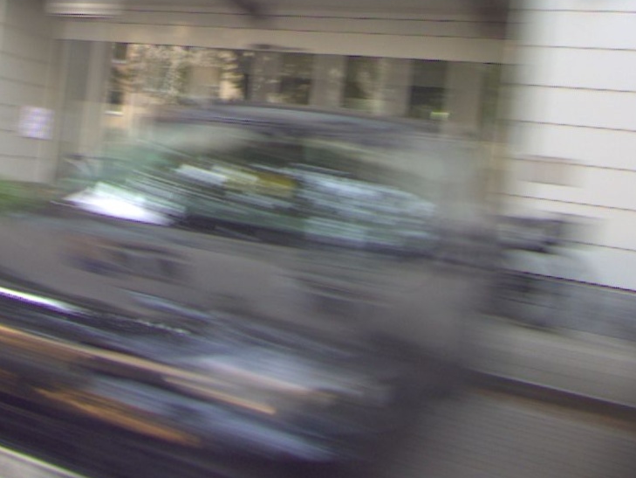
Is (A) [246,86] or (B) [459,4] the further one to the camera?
(A) [246,86]

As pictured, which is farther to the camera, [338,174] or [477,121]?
[477,121]

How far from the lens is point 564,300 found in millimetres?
8093

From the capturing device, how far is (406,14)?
9.87 m

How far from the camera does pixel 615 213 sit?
7969 millimetres

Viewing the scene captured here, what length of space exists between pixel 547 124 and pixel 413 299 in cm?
536

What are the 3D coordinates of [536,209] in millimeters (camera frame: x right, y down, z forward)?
(1894, -274, 8152)

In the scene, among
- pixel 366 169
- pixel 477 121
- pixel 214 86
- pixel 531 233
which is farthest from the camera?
pixel 214 86

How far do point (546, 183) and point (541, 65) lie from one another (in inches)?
39.4

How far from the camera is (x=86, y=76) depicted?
40.3 ft

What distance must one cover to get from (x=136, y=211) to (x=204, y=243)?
476 mm

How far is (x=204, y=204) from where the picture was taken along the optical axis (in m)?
3.97

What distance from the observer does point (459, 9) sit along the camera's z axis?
375 inches

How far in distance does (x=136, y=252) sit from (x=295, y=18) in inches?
306

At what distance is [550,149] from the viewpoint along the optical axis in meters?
8.12

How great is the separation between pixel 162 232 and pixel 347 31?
23.9 ft

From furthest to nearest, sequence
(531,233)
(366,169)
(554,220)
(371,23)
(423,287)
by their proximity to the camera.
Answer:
(371,23) → (554,220) → (531,233) → (366,169) → (423,287)

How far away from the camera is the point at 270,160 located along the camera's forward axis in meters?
3.98

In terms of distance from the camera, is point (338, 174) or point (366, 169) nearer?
point (366, 169)

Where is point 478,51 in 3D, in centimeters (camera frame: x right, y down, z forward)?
(169, -195, 963)

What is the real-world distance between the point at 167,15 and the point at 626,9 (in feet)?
18.2

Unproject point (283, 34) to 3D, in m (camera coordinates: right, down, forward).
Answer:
(-0.42, -2.38, 10.37)

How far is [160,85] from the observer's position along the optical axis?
544 inches
